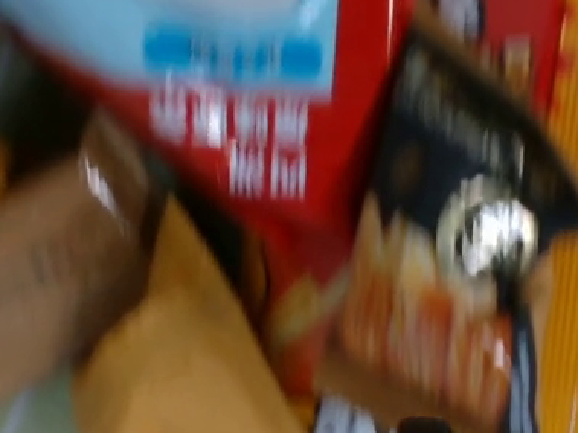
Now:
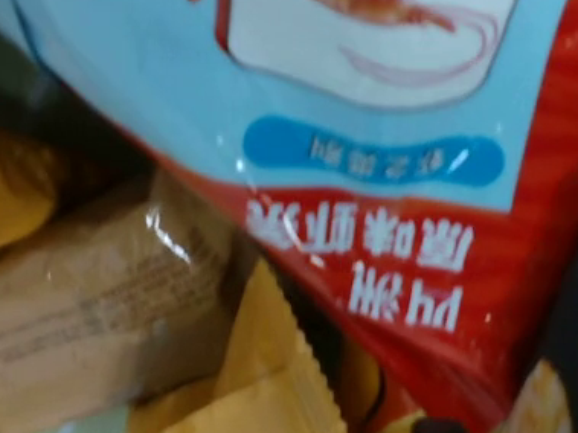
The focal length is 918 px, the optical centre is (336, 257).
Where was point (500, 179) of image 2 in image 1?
[322, 68]
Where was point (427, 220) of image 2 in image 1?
[275, 104]
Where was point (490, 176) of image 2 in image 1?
[314, 66]
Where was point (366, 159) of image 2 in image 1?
[228, 56]
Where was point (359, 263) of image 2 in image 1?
[232, 142]
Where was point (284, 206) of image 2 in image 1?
[175, 99]
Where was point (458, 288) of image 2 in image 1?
[302, 160]
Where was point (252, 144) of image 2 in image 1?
[149, 51]
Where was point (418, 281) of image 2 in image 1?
[275, 155]
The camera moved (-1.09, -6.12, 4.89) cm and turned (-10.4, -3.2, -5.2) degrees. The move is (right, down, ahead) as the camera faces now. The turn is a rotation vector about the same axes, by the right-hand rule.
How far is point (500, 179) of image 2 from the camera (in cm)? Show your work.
Same point in image 1: (322, 68)
Lens distortion: small
With the camera's turn undone = (322, 68) rotated by (10.4, 3.2, 5.2) degrees = (400, -113)
Shift in y = -113 − 179 = -292 px
Pixels from centre = -113 − 257 = -370 px
Depth = (focal length × move down − pixels from centre × move ahead) / shift = (918 × (-6.12) − (-370) × 4.89) / (-292) = (-5618.16 − (-1809.3)) / (-292) = -3808.86 / (-292) = 13.0 cm
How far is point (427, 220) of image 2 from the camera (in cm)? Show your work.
Same point in image 1: (275, 104)
Lens distortion: small
With the camera's turn undone = (275, 104) rotated by (10.4, 3.2, 5.2) degrees = (347, -77)
Shift in y = -77 − 220 = -297 px
Pixels from centre = -77 − 257 = -334 px
Depth = (focal length × move down − pixels from centre × move ahead) / shift = (918 × (-6.12) − (-334) × 4.89) / (-297) = (-5618.16 − (-1633.26)) / (-297) = -3984.9 / (-297) = 13.4 cm
